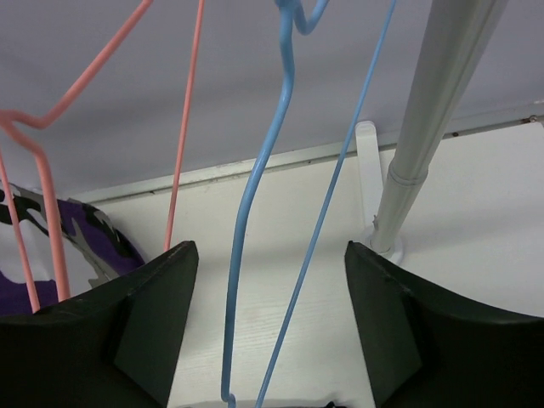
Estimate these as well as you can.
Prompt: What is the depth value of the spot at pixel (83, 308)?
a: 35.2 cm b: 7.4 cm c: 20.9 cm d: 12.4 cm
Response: b: 7.4 cm

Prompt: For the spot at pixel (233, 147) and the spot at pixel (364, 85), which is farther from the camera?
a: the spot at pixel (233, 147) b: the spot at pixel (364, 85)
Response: a: the spot at pixel (233, 147)

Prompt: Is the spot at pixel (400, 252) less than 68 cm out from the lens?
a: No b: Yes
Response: b: Yes

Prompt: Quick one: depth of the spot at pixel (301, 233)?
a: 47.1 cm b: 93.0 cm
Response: a: 47.1 cm

